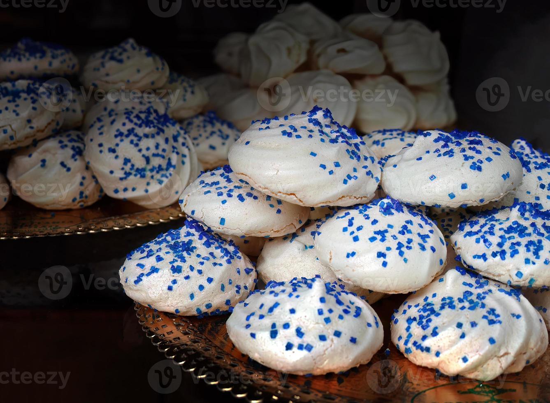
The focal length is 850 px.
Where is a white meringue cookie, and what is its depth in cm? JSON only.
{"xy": [305, 328], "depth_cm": 37.6}
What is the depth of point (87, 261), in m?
0.50
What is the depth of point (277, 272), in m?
0.43
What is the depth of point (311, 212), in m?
0.45
